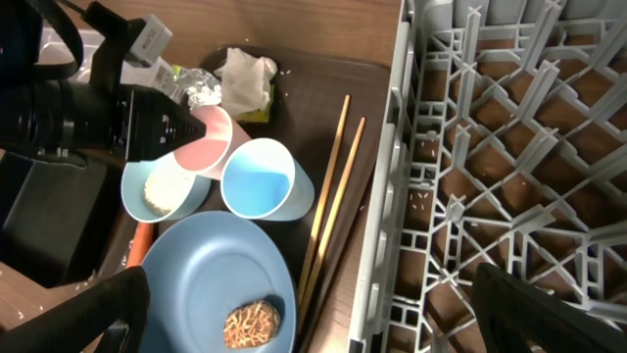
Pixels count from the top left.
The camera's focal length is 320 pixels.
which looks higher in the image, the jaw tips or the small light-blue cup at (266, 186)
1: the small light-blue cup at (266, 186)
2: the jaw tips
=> 1: the small light-blue cup at (266, 186)
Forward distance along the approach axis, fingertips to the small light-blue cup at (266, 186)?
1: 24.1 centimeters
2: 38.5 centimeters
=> 1: 24.1 centimeters
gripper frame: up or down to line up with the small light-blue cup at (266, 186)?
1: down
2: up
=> 1: down
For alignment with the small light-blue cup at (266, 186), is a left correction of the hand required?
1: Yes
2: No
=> 1: Yes
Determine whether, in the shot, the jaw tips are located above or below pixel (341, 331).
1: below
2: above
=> 2: above
